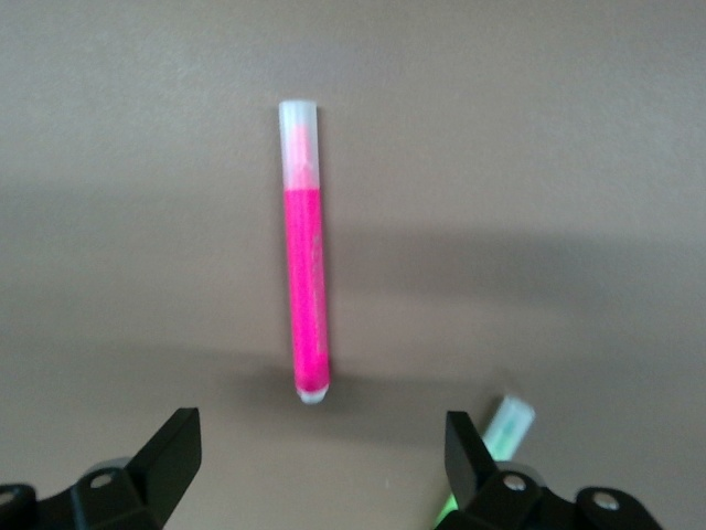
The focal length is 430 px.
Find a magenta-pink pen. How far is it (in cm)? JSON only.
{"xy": [298, 115], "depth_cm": 17.3}
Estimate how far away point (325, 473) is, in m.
0.219
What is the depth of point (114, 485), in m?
0.105
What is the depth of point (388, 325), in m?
0.202
